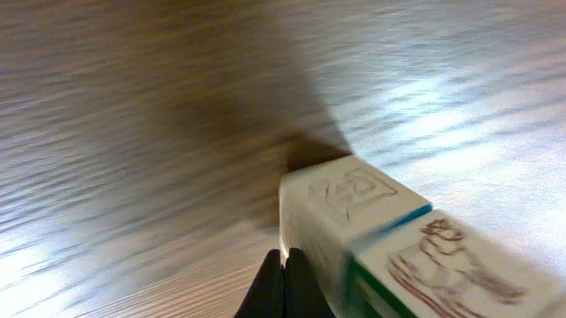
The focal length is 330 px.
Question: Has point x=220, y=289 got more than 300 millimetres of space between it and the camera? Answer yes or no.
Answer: no

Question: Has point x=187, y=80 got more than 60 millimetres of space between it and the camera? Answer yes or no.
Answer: yes

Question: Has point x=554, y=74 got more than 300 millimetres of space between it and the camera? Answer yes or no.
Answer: no

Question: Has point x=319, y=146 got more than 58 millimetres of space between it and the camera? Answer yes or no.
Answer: yes

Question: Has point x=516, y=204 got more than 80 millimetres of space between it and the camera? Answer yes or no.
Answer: yes

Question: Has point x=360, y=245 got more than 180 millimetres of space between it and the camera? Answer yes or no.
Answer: no

